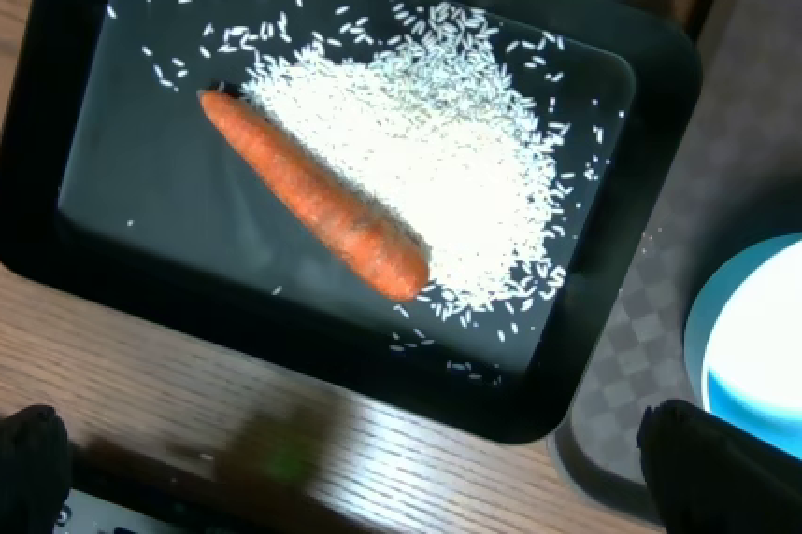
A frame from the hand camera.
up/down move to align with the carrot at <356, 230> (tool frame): 4.8 cm down.
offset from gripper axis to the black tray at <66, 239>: 14.2 cm left / 7.0 cm down.
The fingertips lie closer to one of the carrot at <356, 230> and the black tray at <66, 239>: the carrot.
